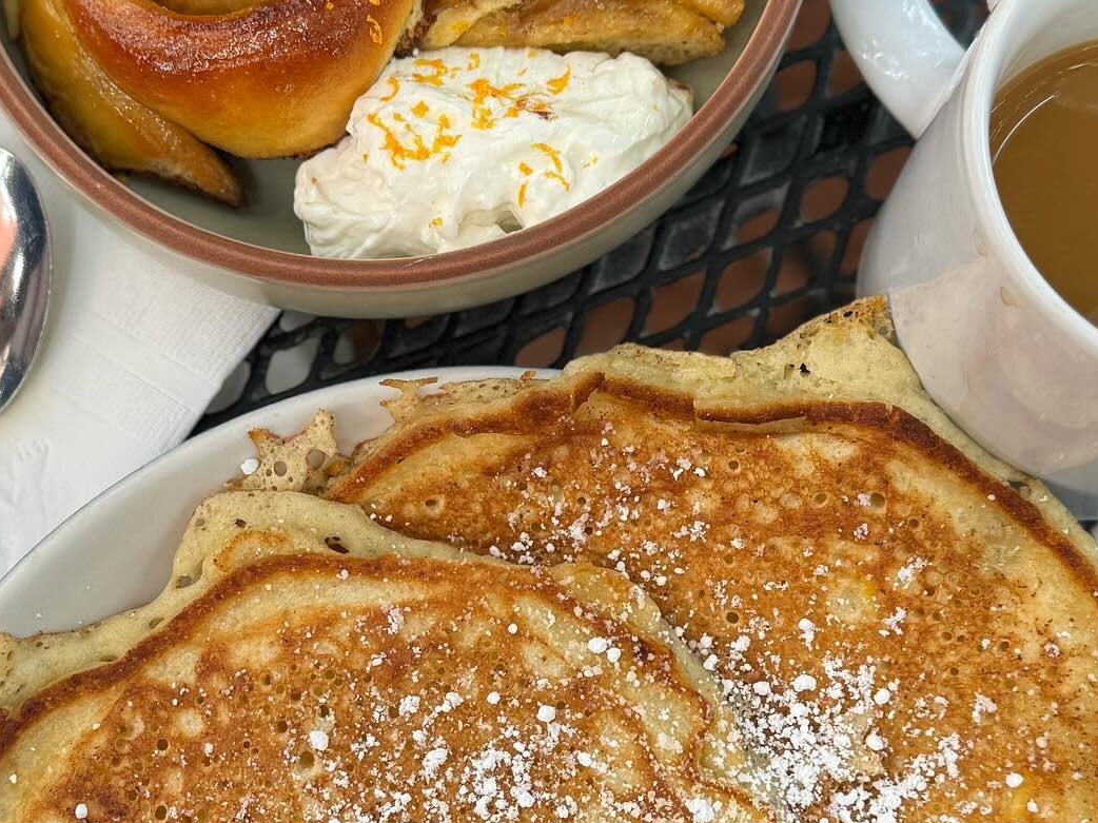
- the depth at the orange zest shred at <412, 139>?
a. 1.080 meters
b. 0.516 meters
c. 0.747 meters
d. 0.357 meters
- d
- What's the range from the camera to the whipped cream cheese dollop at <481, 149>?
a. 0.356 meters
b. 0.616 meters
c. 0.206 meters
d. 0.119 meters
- a
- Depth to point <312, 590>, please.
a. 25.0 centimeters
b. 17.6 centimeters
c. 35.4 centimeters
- c
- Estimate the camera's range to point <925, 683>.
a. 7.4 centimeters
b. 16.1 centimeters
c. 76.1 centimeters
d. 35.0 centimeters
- d
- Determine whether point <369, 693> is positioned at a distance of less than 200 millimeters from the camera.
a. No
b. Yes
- a
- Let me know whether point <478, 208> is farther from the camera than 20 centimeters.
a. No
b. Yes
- b
